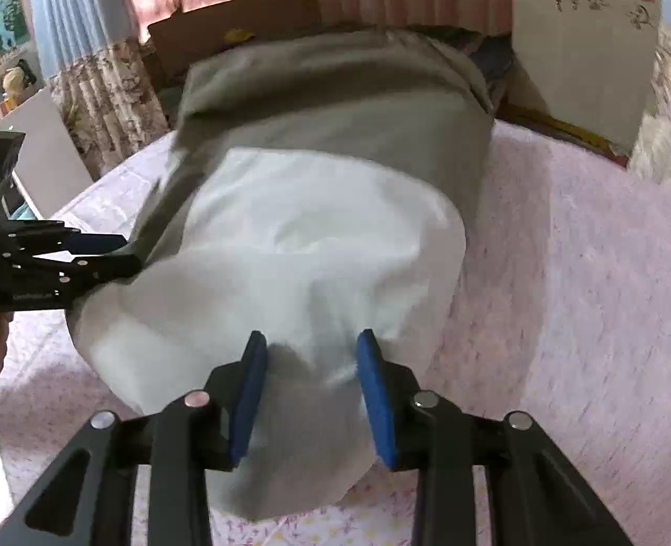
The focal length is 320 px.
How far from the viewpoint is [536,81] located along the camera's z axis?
172.8cm

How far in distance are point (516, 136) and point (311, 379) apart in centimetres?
40.8

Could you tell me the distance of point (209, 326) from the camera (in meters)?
0.14

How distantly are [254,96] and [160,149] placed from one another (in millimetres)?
336

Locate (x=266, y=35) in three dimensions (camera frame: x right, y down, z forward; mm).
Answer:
(-576, -2106, 2272)

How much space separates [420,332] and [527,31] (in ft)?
8.41

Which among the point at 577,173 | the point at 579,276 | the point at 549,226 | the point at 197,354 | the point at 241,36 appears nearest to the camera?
the point at 197,354

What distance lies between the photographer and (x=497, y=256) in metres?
0.22

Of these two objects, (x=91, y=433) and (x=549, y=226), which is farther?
(x=549, y=226)

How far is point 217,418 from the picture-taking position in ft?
0.24

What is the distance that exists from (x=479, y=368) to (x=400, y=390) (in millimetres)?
109

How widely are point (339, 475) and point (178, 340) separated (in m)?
0.09

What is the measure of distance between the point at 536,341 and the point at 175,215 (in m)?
0.27

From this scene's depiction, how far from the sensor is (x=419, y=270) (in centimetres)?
13.7

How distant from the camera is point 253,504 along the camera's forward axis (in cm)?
9.0

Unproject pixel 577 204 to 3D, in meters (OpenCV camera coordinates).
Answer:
(0.246, -0.063, 0.254)

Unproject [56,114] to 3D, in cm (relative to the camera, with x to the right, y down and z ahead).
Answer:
(-119.2, -67.1, 87.3)

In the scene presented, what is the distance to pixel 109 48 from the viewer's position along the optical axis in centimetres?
80.3

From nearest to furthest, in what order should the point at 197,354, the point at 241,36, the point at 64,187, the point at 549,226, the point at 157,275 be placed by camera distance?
the point at 197,354
the point at 157,275
the point at 549,226
the point at 64,187
the point at 241,36

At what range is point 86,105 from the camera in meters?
1.04

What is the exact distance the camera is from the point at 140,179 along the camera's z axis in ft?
1.29

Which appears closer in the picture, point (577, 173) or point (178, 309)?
point (178, 309)

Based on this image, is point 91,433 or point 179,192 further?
point 179,192
